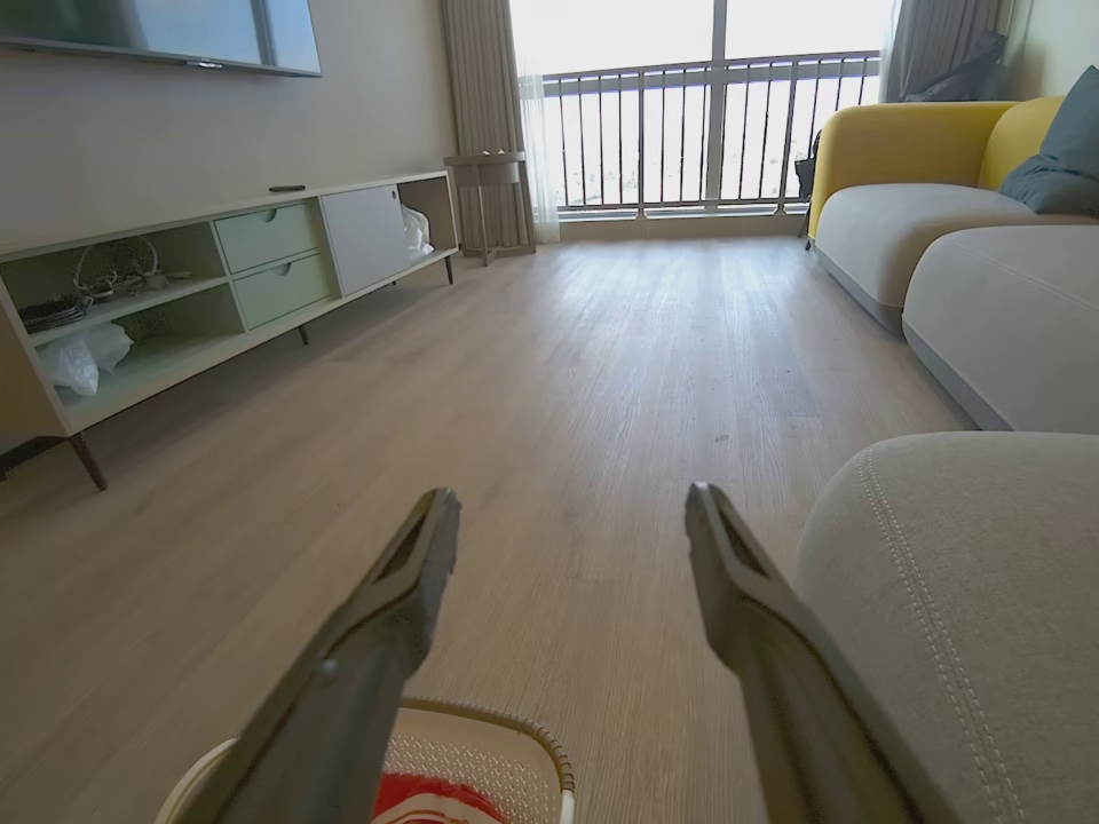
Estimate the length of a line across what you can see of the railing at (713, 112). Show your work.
Real size ~ 76.5 cm
Opposite edges: (710, 62), (719, 204)
Apparent size = sqrt((719 - 710)**2 + (204 - 62)**2) = 142 px
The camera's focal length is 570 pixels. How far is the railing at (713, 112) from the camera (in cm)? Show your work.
Depth = focal length * real size / apparent size = 570 * 76.5 / 142 = 307.1 cm
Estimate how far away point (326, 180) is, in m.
2.25
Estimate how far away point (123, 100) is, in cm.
144.9
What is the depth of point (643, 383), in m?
1.46
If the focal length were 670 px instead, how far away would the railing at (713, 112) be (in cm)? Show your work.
Depth = focal length * real size / apparent size = 670 * 76.5 / 142 = 361.0 cm
